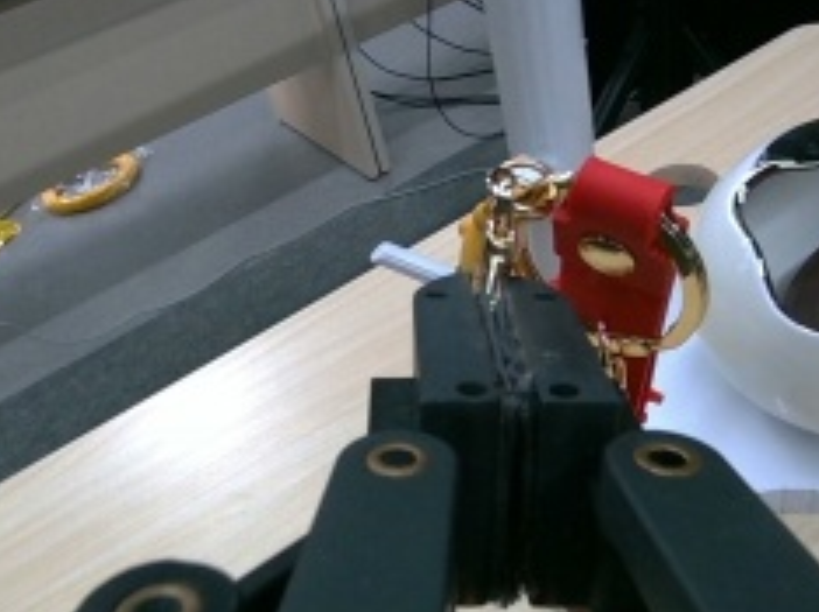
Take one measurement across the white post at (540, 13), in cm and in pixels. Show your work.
Actual span ≈ 2.0 cm
Endpoints: (489, 19), (579, 10)
Span in the image = √((579 - 489)² + (19 - 10)²) = 90 px
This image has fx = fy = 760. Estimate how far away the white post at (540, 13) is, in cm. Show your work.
Depth = focal length · actual span / span in the image = 760 · 2.0 / 90 = 16.9 cm
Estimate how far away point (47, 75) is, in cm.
136.6
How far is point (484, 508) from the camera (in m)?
0.084
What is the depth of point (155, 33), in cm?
144.4
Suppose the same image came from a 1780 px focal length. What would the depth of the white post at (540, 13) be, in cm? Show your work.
Depth = focal length · actual span / span in the image = 1780 · 2.0 / 90 = 39.6 cm
